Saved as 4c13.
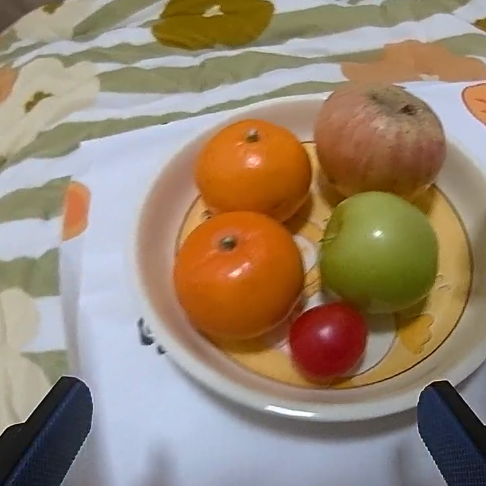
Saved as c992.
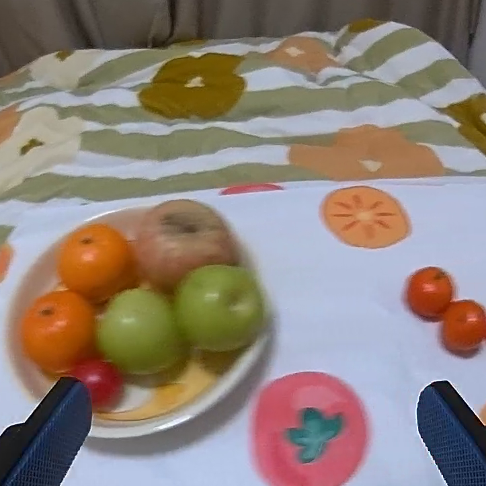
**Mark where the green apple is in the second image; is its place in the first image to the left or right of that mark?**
right

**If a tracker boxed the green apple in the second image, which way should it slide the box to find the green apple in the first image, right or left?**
right

